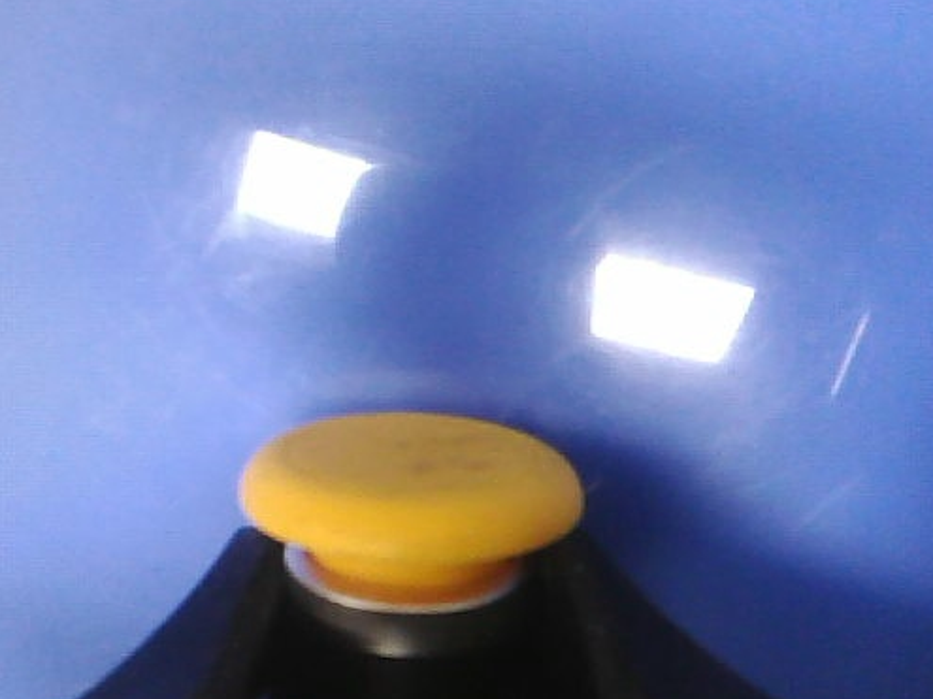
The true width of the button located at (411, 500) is 1.5 inches.
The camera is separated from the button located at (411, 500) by 3.9 inches.
